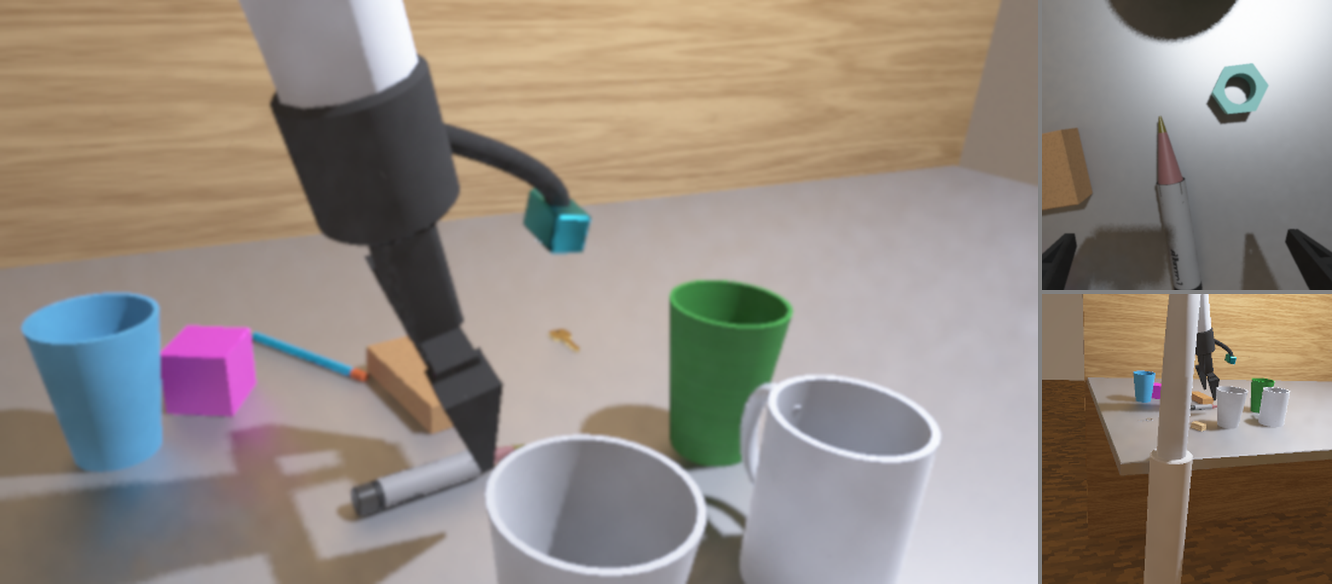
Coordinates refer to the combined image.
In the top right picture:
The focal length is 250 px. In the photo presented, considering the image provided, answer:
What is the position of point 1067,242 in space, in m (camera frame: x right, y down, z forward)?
(-0.049, 0.039, 0.099)

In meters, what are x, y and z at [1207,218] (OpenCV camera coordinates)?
(0.012, 0.047, 0.165)

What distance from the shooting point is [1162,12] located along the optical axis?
0.489 ft

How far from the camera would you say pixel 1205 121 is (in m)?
0.157

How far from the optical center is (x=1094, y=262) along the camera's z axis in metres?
0.170

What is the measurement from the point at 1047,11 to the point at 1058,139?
8.4cm

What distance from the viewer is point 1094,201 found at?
165 millimetres

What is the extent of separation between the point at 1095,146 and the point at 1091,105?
2.6 centimetres

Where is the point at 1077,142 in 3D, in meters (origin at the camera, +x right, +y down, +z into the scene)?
(-0.070, -0.002, 0.155)

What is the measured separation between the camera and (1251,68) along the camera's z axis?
0.139 m

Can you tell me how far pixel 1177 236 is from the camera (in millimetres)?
148

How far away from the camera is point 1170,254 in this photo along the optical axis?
15.3 cm

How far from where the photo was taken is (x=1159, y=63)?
15.3 centimetres

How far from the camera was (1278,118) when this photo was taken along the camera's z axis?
0.156m
